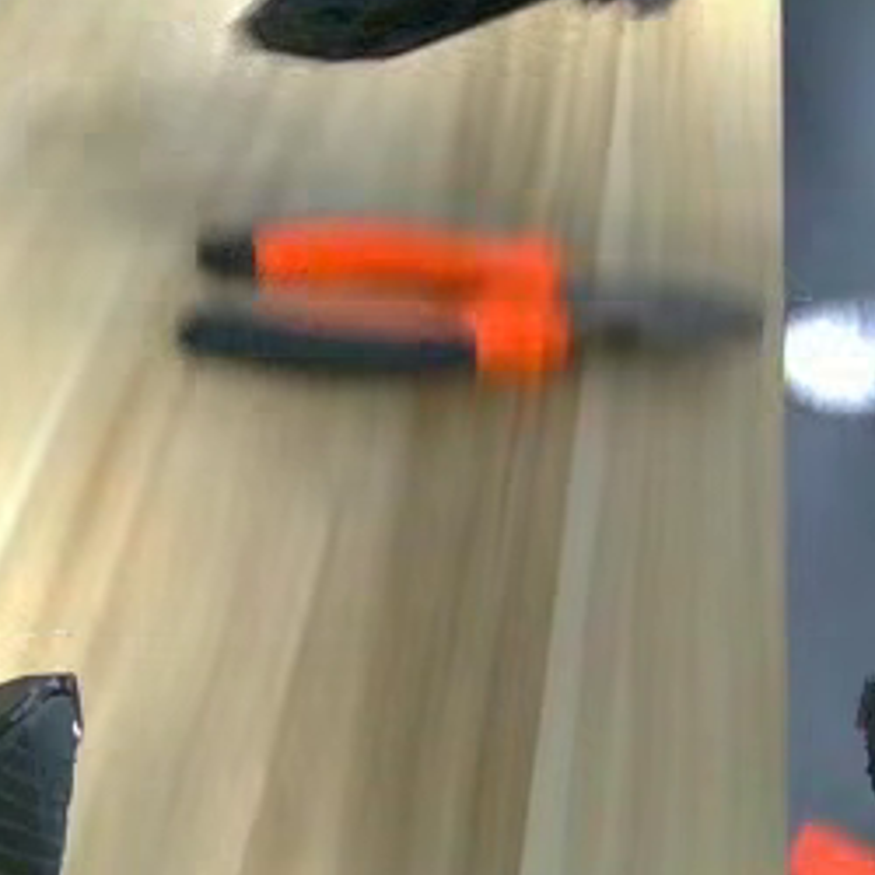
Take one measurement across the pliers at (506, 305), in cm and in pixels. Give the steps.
Real span ≈ 13.9 cm
Edges: (256, 291), (759, 321)
Apparent span = sqrt((759 - 256)^2 + (321 - 291)^2) = 504 px
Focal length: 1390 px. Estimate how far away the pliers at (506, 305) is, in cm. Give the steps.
Depth = focal length * real span / apparent span = 1390 * 13.9 / 504 = 38.3 cm
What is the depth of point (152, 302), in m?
0.384
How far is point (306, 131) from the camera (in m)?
0.435
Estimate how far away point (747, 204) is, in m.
0.415
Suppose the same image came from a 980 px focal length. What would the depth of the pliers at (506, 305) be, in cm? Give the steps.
Depth = focal length * real span / apparent span = 980 * 13.9 / 504 = 27.0 cm
